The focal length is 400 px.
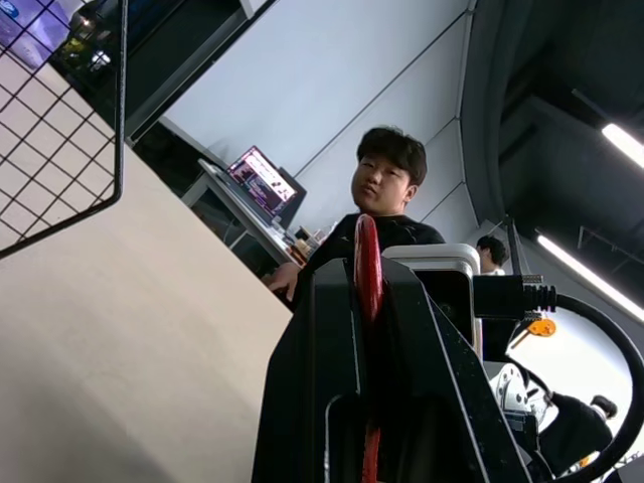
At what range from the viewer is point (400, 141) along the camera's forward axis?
1.009 metres

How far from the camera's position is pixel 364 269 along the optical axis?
0.073 m

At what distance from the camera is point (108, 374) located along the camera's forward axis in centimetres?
18.9

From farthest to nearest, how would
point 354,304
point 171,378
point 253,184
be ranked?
point 253,184 > point 171,378 > point 354,304

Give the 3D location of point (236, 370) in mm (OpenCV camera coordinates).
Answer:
(-62, 96, 292)

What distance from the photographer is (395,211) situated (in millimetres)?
1021

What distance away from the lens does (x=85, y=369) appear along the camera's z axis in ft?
0.590

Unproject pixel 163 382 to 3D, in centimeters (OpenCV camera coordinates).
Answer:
(-8.6, 7.8, 21.6)

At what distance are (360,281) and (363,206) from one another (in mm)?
969

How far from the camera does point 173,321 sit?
27.7 centimetres

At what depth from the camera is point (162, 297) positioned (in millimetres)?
290

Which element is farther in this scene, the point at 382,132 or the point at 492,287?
the point at 382,132

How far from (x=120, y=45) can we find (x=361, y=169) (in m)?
0.877

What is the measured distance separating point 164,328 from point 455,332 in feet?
0.766

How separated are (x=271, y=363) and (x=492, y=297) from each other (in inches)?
4.99

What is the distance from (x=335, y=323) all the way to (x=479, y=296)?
0.119 m

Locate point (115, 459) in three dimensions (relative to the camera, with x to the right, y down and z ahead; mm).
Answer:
(-82, 87, 156)

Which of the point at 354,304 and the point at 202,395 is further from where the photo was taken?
the point at 202,395

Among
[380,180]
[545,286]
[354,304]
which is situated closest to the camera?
[354,304]

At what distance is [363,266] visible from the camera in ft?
0.241

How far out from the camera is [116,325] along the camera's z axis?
22.3 cm

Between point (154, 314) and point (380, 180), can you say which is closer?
point (154, 314)

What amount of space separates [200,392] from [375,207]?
829 millimetres
